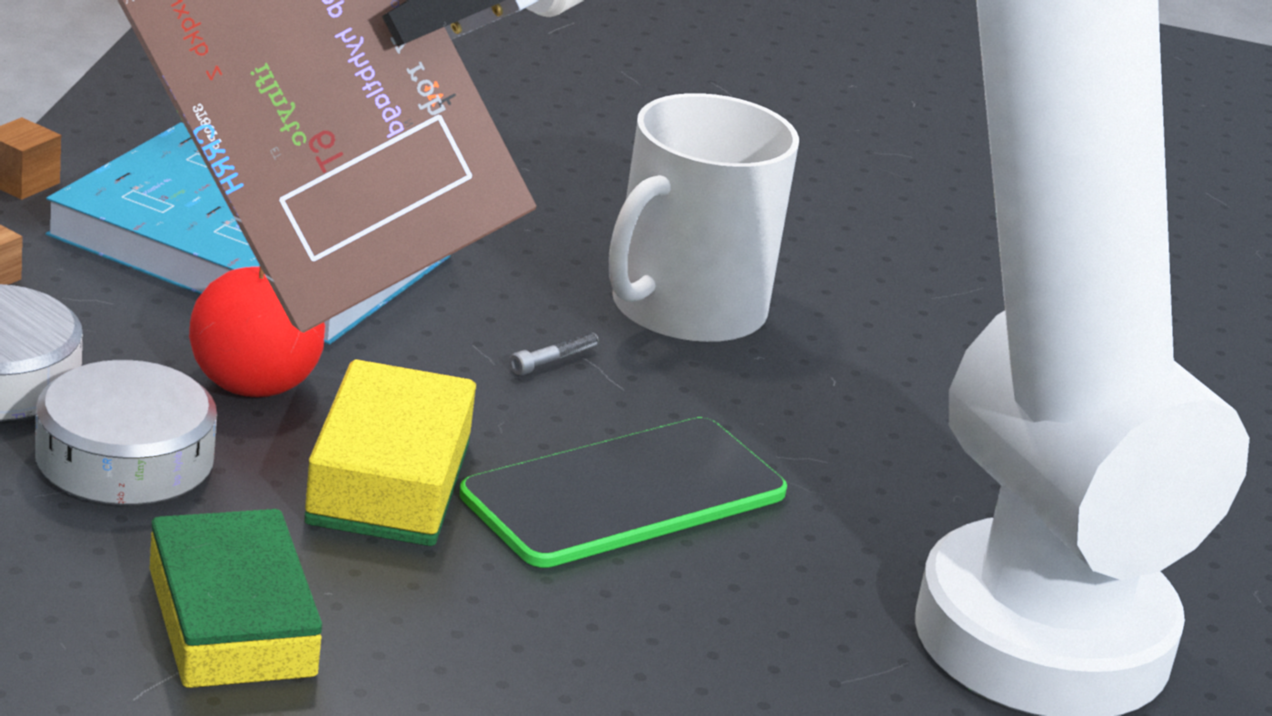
further back: the block seen at x=28, y=158 or the spot at pixel x=1257, y=655: block seen at x=28, y=158
the sponge seen at x=234, y=598 depth value (meters): 1.17
the phone seen at x=621, y=492 distance to camera (meters): 1.33
depth reading for the spot at pixel x=31, y=454 (meters): 1.30
